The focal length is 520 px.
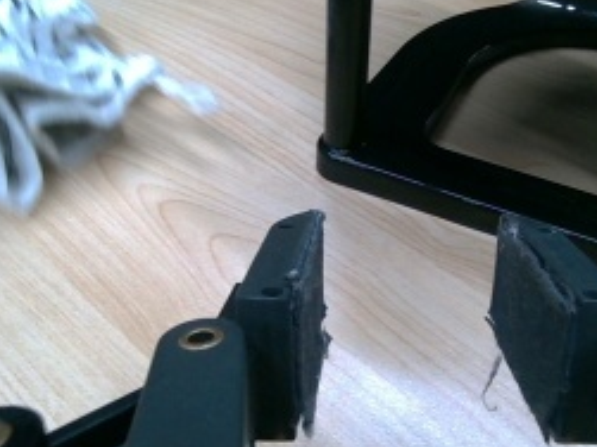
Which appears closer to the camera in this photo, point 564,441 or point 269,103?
point 564,441

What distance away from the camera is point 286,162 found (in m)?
0.23

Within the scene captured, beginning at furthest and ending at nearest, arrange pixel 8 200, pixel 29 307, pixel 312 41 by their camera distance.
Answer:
pixel 312 41, pixel 8 200, pixel 29 307

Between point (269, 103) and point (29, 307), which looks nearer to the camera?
point (29, 307)

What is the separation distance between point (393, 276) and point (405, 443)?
0.196ft

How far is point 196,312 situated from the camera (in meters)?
0.17

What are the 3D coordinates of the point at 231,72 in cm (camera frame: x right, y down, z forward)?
(-3.5, -8.1, 28.6)

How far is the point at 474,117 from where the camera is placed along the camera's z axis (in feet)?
0.82

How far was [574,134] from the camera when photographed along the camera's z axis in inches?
9.33

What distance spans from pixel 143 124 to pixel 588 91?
230 millimetres

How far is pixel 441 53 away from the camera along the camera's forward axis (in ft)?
0.89

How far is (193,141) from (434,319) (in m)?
0.14

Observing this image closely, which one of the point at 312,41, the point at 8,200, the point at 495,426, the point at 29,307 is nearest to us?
the point at 495,426

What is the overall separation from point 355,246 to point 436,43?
0.488 feet

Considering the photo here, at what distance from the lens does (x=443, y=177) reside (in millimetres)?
200

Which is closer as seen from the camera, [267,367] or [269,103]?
[267,367]

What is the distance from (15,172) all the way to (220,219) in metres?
0.08

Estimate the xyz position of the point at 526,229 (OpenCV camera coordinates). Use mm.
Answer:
(43, 1, 93)

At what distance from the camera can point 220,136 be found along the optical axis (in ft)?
0.80

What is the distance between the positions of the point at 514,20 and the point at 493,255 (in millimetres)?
185

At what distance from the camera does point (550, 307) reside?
0.07m

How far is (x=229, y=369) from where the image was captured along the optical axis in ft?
0.22

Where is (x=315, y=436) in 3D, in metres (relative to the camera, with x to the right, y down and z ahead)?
(0.005, 0.059, 0.142)
